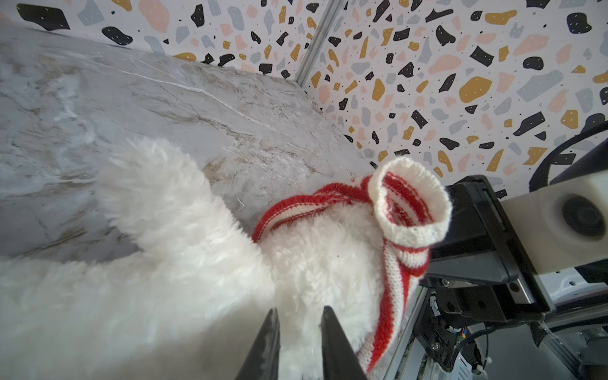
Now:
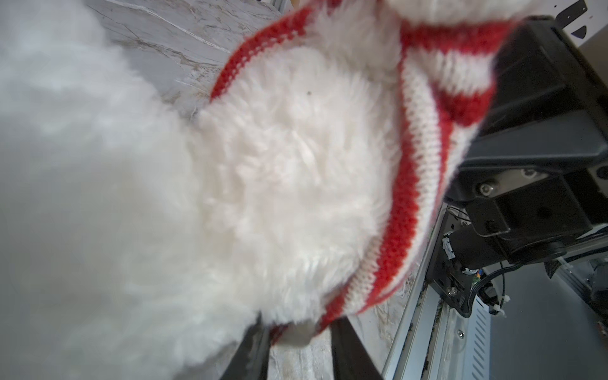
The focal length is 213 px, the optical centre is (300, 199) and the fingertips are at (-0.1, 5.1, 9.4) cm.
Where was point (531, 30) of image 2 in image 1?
[467, 190]
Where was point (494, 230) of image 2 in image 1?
[453, 309]
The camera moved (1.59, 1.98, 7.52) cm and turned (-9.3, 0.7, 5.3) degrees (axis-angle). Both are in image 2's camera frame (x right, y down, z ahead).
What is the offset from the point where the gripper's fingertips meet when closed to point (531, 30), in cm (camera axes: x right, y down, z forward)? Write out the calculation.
In image 1: (467, 190)
Lens distortion: small, but non-square pixels can throw off triangulation
Depth ≈ 10.1 cm
Right of the camera ≈ 10.9 cm
Down from the camera ≈ -7.5 cm
Offset = (right, down, depth) - fingertips = (10.9, -7.5, 10.1) - (-0.1, 5.1, 9.4) = (11.0, -12.6, 0.7) cm
Between the fingers? no
